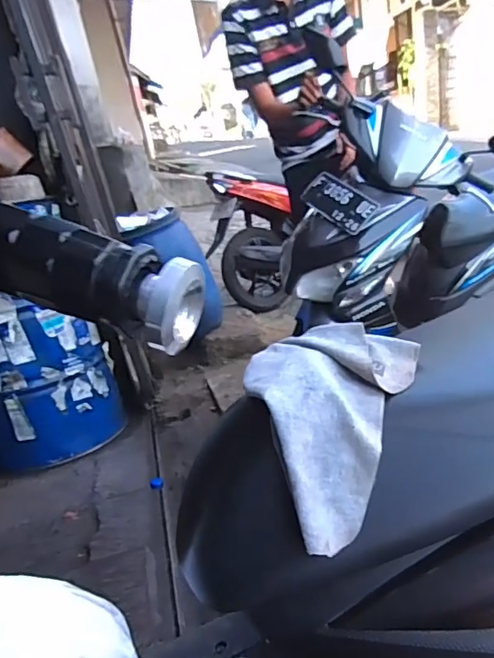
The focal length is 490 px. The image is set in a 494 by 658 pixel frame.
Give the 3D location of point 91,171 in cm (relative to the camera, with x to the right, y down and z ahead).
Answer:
(-62.6, -62.9, 245.6)

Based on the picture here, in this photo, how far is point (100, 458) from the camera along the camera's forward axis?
180.3 centimetres

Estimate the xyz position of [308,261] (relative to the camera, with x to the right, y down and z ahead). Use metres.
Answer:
(0.203, -0.181, 1.509)

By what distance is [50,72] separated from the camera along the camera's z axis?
1.839m

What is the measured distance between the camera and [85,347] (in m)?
1.898

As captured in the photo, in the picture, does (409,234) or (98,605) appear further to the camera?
(409,234)

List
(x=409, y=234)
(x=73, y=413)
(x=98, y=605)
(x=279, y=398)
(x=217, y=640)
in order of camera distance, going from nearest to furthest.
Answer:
(x=279, y=398) → (x=98, y=605) → (x=217, y=640) → (x=409, y=234) → (x=73, y=413)

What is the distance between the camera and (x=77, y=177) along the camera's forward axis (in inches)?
74.90

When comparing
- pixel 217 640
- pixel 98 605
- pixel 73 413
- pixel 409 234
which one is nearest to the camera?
pixel 98 605

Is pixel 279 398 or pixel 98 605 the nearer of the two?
pixel 279 398

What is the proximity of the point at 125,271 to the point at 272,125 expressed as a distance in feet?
6.020

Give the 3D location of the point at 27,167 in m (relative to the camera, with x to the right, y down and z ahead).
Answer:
(-0.679, -0.485, 1.894)

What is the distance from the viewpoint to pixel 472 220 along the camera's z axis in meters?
1.736

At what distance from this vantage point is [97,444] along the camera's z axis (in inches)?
74.90

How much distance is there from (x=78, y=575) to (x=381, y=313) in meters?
1.121

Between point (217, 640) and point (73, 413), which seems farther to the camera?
point (73, 413)

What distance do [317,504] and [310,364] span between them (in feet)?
0.385

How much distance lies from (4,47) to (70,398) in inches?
48.28

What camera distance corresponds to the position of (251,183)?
2859mm

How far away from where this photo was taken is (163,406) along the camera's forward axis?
225.3 cm

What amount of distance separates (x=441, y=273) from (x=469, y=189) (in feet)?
1.235

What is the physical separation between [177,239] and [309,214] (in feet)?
3.368

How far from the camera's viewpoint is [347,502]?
34.3 cm
